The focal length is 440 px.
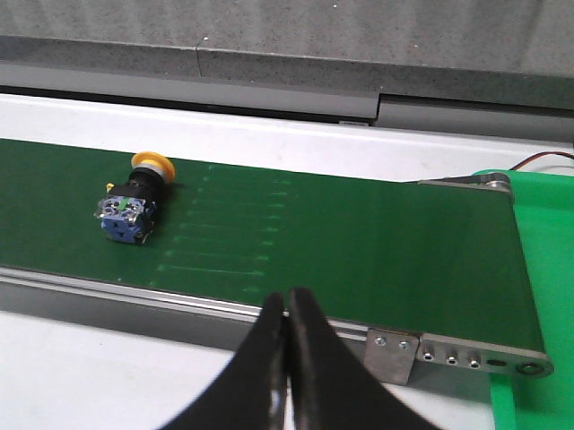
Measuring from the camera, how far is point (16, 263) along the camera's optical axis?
0.341 m

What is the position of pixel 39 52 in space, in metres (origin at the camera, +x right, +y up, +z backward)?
(-0.317, 0.193, -0.558)

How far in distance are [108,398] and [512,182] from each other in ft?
1.339

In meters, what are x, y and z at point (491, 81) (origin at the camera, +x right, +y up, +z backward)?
(0.212, 0.131, -0.466)

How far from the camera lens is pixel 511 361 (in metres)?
0.278

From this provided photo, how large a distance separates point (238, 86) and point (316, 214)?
255 mm

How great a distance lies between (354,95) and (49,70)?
397 mm

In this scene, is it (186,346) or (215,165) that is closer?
(186,346)

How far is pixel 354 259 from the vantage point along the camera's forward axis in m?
0.333

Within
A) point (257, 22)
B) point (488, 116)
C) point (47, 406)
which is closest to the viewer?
point (47, 406)

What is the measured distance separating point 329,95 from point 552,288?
31.0cm

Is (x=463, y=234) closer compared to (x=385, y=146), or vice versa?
(x=463, y=234)

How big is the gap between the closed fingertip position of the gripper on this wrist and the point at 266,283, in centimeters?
20.6

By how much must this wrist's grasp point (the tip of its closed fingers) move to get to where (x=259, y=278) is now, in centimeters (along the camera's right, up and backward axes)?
(-2.4, -2.2, -20.7)

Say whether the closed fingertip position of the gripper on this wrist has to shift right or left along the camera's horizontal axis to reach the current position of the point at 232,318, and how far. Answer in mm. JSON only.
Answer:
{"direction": "left", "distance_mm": 43}

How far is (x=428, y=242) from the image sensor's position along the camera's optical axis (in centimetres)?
34.1

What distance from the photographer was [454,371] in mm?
328

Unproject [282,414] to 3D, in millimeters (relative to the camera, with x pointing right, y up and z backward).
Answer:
(-1, -30, -64)

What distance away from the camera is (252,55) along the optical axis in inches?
19.62

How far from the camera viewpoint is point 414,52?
48.9cm

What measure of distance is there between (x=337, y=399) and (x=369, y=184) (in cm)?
33.3

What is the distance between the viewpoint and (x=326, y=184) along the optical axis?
393 millimetres

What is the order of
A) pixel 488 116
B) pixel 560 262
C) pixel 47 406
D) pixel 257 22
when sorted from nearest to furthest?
pixel 47 406, pixel 560 262, pixel 488 116, pixel 257 22

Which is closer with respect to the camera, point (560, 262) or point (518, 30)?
point (560, 262)

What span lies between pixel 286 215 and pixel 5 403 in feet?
0.832

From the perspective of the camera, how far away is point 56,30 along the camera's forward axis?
577 mm

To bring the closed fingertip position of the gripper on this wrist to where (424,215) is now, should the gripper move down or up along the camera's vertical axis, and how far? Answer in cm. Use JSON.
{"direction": "up", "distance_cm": 2.4}
